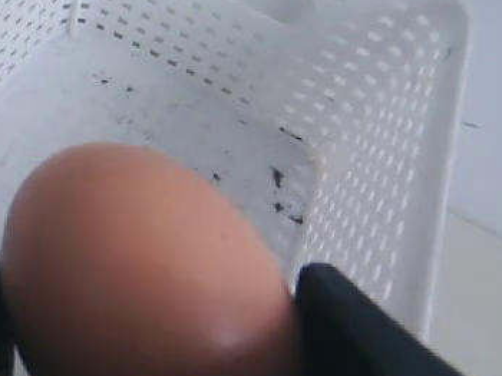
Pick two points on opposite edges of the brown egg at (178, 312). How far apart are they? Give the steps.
Real size ≈ 4.0 cm
Edges: (22, 353), (285, 285)
Apparent size = √((285 − 22)² + (353 − 285)²) = 272 px
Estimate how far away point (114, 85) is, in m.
0.29
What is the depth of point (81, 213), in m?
0.10
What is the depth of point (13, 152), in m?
0.25
